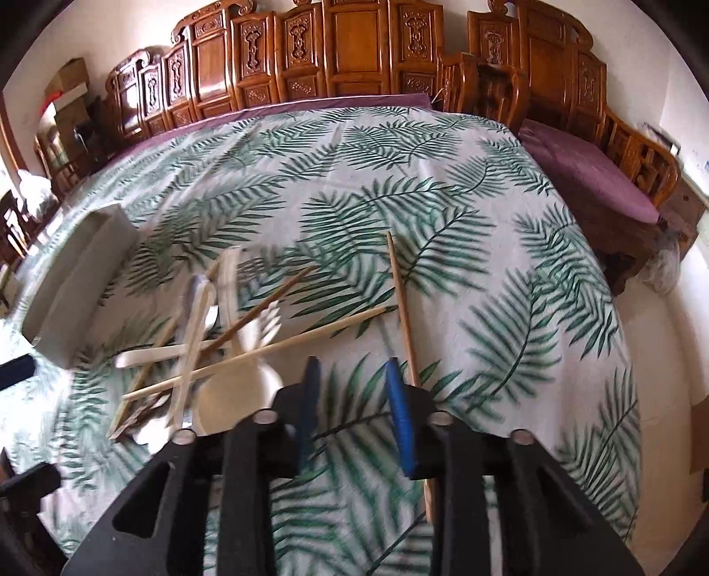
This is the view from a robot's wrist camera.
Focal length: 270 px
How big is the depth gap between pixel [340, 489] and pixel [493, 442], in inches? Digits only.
2.1

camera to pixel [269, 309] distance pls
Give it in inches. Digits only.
6.7

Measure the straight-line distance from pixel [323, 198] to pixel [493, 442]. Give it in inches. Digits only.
9.9

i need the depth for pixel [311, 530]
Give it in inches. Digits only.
4.1

